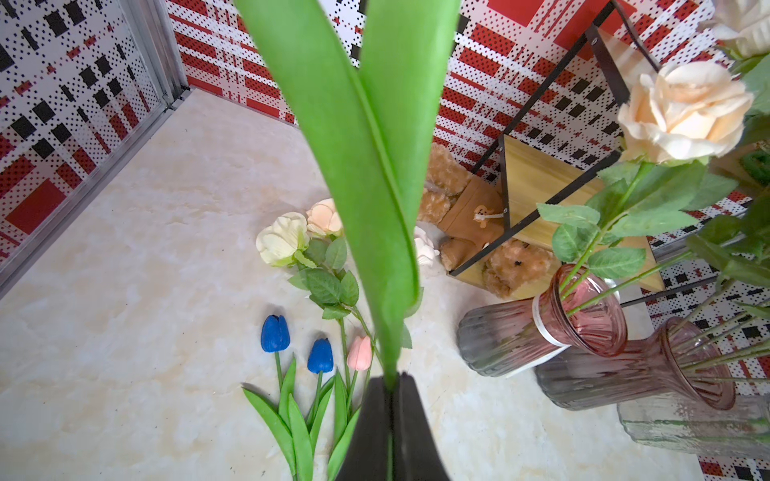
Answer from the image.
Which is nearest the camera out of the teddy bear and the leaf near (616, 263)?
leaf

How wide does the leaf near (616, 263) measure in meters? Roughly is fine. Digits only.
0.03

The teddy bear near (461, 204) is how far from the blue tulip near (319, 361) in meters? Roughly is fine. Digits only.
0.33

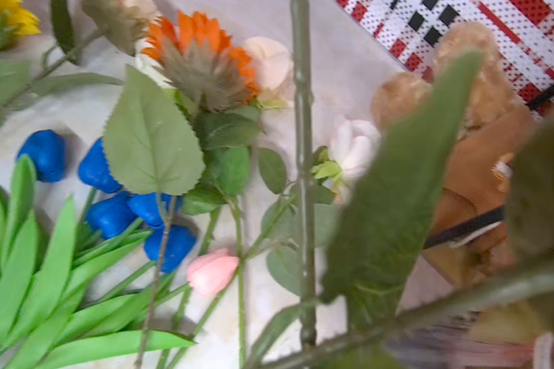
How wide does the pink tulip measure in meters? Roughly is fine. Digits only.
0.03

